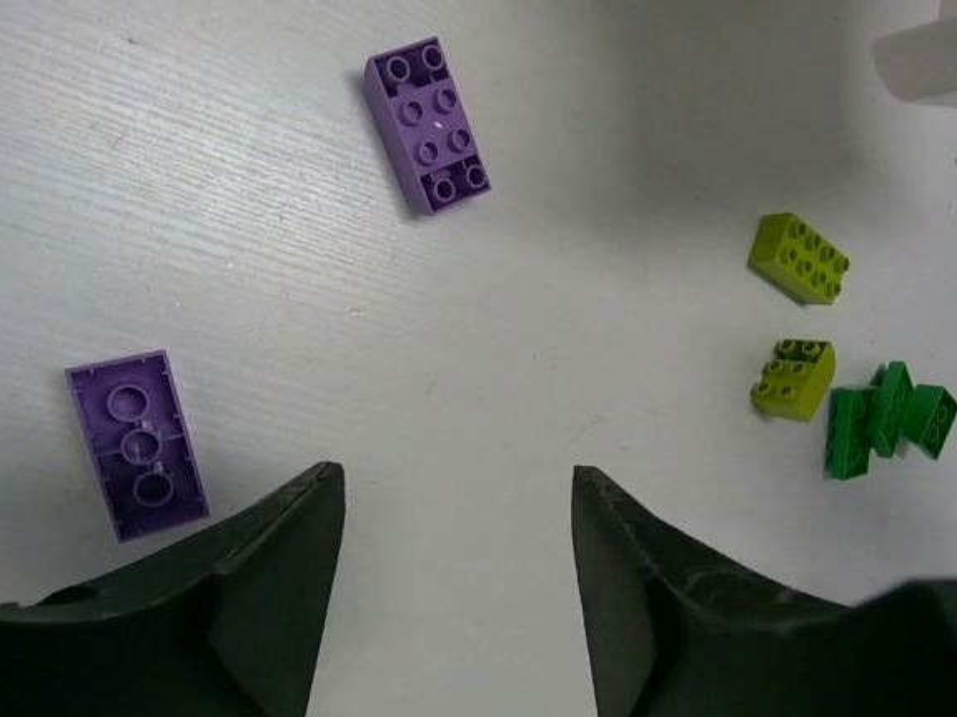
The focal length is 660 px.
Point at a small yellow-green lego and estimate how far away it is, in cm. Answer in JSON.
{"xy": [793, 386], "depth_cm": 38.6}
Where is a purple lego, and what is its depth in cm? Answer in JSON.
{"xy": [411, 92], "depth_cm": 26.3}
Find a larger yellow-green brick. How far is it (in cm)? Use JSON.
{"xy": [796, 258], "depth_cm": 37.5}
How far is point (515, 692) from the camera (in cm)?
35.3
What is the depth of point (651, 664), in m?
0.08
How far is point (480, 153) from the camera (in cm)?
29.6
